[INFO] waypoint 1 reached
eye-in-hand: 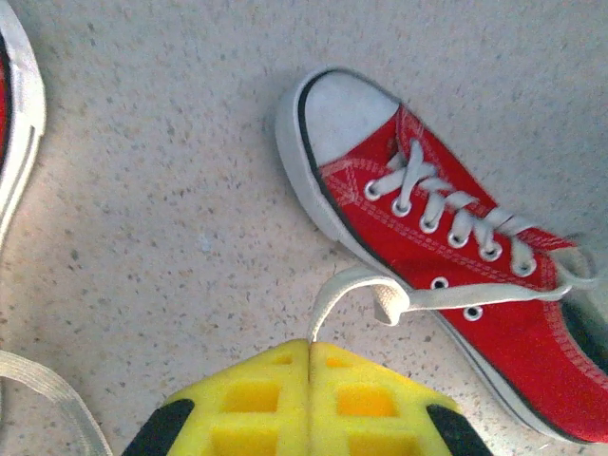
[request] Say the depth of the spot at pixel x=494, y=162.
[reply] 26.0 cm
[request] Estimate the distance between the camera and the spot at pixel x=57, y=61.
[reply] 21.3 cm
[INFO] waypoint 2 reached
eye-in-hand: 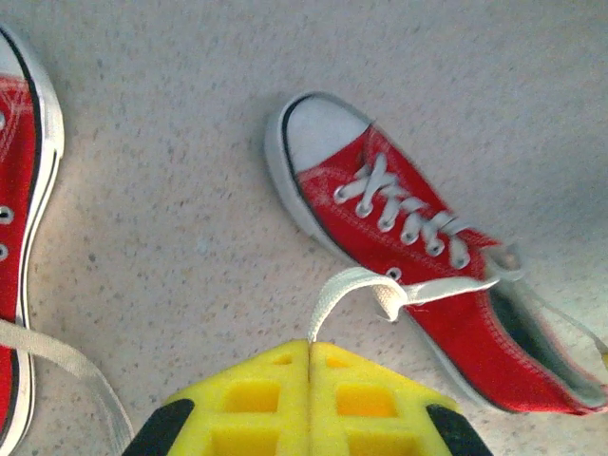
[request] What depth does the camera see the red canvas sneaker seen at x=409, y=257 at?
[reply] 21.8 cm
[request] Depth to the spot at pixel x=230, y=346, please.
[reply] 22.2 cm
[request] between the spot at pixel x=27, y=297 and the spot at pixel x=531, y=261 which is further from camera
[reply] The spot at pixel x=531, y=261
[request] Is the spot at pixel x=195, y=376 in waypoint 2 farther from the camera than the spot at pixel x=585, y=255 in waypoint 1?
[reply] Yes
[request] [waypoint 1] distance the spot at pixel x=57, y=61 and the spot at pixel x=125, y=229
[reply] 11.0 cm
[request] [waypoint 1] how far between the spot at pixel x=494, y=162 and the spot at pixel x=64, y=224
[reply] 27.1 cm
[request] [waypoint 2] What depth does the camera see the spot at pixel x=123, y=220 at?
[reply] 23.1 cm
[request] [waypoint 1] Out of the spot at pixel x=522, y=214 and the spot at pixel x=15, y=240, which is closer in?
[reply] The spot at pixel x=15, y=240
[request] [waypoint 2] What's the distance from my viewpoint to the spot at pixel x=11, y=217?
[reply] 18.5 cm
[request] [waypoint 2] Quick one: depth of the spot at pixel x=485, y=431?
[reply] 24.1 cm
